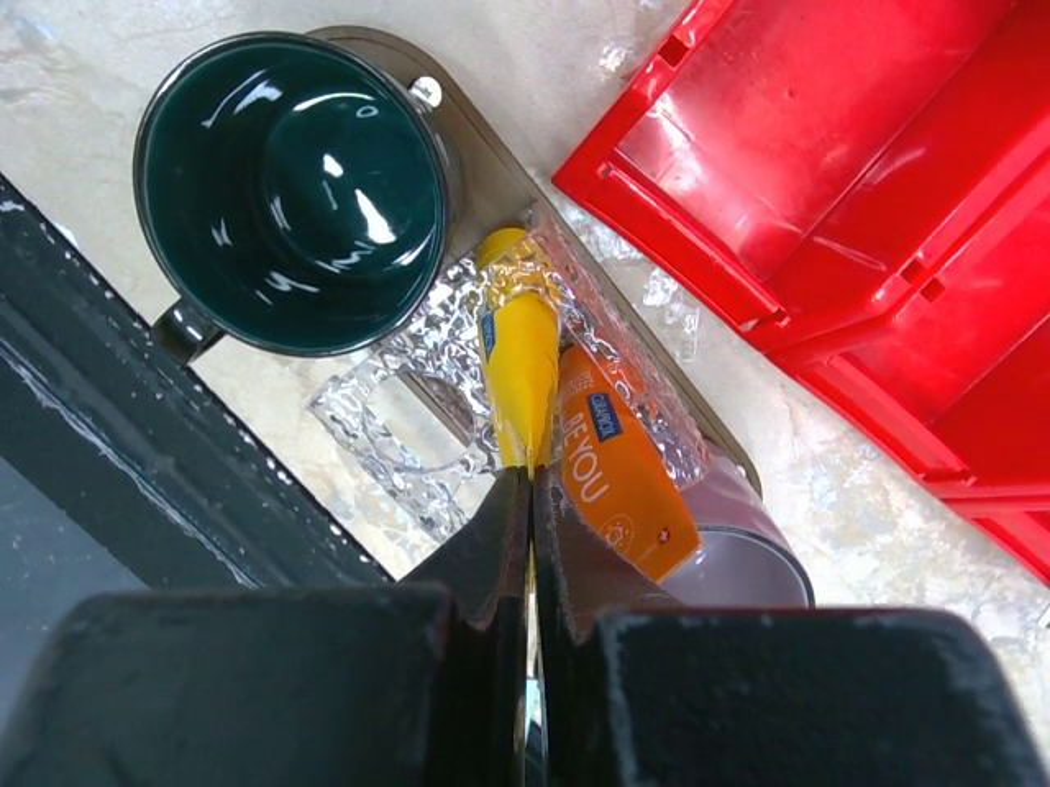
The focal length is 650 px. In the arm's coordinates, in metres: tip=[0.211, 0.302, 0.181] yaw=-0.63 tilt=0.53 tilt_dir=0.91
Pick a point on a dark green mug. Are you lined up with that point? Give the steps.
Dark green mug: pixel (296, 189)
Spot straight below the gripper: (530, 322)
Error right in the picture ≈ -0.092 m
Error up in the picture ≈ 0.062 m
Picture right, in the arm's axes = (cos(yaw), sin(yaw)) = (cos(-0.63), sin(-0.63)) = (0.808, -0.589)
Picture up, in the arm's axes = (-sin(yaw), cos(yaw)) = (0.589, 0.808)
Move = error right * picture right + error up * picture up = -0.092 * (0.808, -0.589) + 0.062 * (0.589, 0.808) = (-0.038, 0.104) m
Target = tip + move = (0.211, 0.302) + (-0.038, 0.104) = (0.173, 0.406) m
Length of the move = sqrt((-0.038)^2 + 0.104^2) = 0.111 m
Lined up (within 0.02 m)? 0.111 >= 0.02, so no
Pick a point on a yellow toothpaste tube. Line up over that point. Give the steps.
Yellow toothpaste tube: pixel (522, 368)
Spot straight below the gripper: (530, 322)
Error right in the picture ≈ -0.002 m
Error up in the picture ≈ 0.022 m (as if seen from straight overhead; perspective puts the point's pixel below the landing spot)
Picture right, in the arm's axes = (cos(yaw), sin(yaw)) = (cos(-0.63), sin(-0.63)) = (0.808, -0.589)
Picture up, in the arm's axes = (-sin(yaw), cos(yaw)) = (0.589, 0.808)
Move = error right * picture right + error up * picture up = -0.002 * (0.808, -0.589) + 0.022 * (0.589, 0.808) = (0.011, 0.019) m
Target = tip + move = (0.211, 0.302) + (0.011, 0.019) = (0.222, 0.321) m
Length of the move = sqrt(0.011^2 + 0.019^2) = 0.022 m
Lined up before the move (within 0.02 m)? 0.022 >= 0.02, so no
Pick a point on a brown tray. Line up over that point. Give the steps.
Brown tray: pixel (488, 151)
Spot straight below the gripper: (530, 322)
Error right in the picture ≈ -0.017 m
Error up in the picture ≈ 0.076 m
Picture right, in the arm's axes = (cos(yaw), sin(yaw)) = (cos(-0.63), sin(-0.63)) = (0.808, -0.589)
Picture up, in the arm's axes = (-sin(yaw), cos(yaw)) = (0.589, 0.808)
Move = error right * picture right + error up * picture up = -0.017 * (0.808, -0.589) + 0.076 * (0.589, 0.808) = (0.031, 0.071) m
Target = tip + move = (0.211, 0.302) + (0.031, 0.071) = (0.242, 0.373) m
Length of the move = sqrt(0.031^2 + 0.071^2) = 0.077 m
Lined up before the move (within 0.02 m)? 0.077 >= 0.02, so no
